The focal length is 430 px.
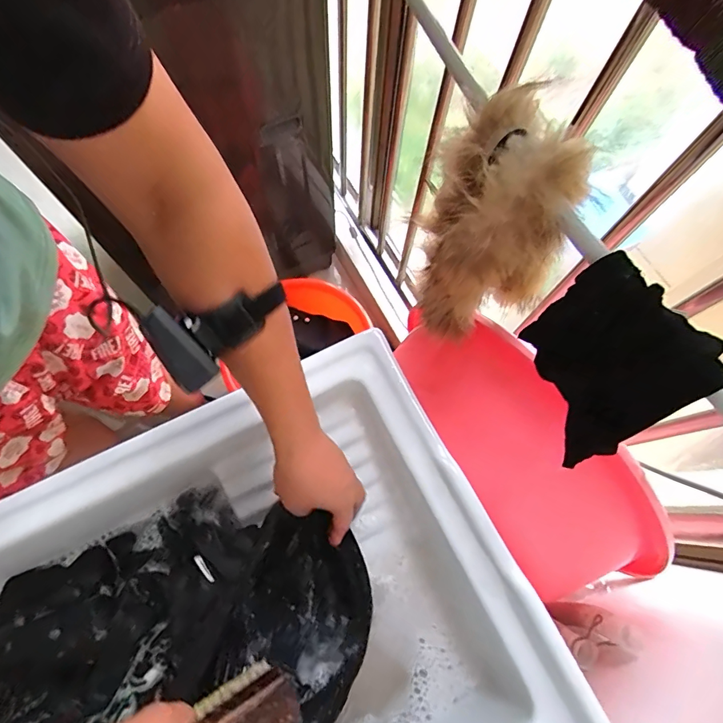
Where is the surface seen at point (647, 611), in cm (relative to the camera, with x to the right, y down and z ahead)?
(45.5, 39.8, 67.8)

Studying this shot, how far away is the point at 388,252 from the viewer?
4.279 feet

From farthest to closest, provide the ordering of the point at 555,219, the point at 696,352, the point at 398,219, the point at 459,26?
the point at 398,219 → the point at 459,26 → the point at 555,219 → the point at 696,352

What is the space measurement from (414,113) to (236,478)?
0.863 meters

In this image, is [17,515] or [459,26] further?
[459,26]

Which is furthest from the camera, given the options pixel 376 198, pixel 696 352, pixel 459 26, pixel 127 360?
pixel 376 198

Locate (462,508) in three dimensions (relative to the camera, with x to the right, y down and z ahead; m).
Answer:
(0.110, 0.160, 0.464)

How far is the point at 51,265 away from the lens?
0.499 m

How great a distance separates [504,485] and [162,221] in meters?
0.467

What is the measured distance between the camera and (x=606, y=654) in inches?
22.75

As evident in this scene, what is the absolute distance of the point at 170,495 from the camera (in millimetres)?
538

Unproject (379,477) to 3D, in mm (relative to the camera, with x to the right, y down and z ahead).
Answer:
(23, 146, 538)

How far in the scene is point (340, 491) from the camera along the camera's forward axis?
1.334 ft

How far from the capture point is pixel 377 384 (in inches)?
20.01

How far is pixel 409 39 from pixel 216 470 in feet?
2.380

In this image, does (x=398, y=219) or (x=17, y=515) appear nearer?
(x=17, y=515)

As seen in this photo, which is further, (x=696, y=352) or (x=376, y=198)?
(x=376, y=198)

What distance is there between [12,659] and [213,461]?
0.284 m

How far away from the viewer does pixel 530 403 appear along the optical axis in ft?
1.713

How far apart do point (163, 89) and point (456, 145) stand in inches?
10.66

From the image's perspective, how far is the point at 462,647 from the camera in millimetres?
494

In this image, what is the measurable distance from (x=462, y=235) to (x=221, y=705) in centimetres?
46.8

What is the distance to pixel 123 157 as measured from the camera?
287mm
